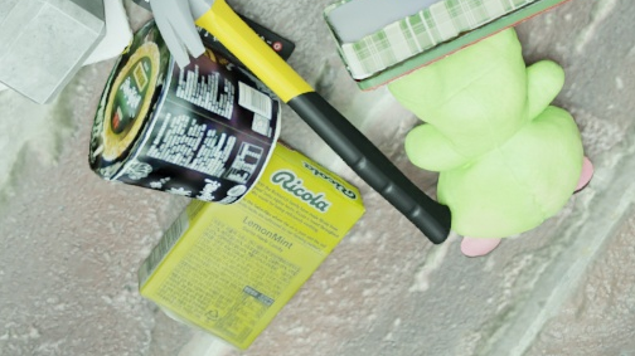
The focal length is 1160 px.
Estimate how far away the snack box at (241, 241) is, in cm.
99.3
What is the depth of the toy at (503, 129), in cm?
95.2
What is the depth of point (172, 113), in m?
0.85
